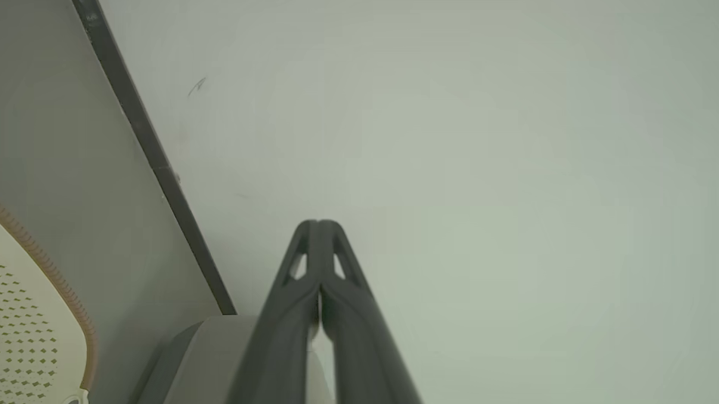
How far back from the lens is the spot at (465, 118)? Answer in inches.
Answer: 28.7
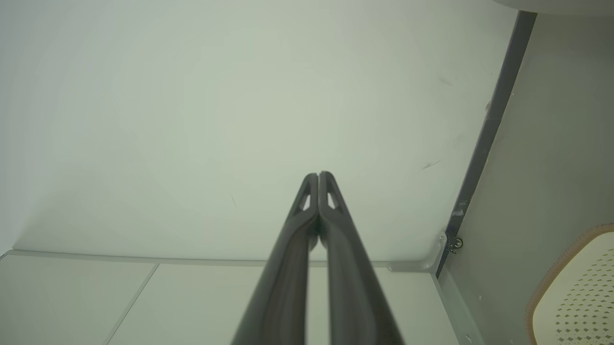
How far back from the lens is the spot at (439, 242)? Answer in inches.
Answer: 36.8
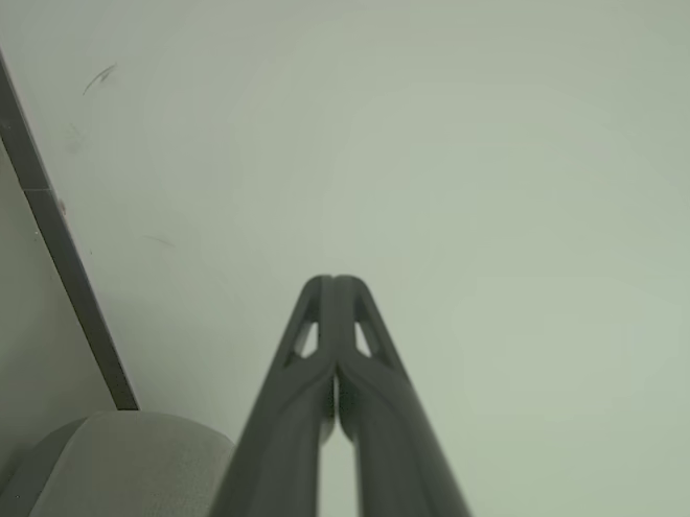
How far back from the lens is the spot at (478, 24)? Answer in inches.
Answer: 25.0
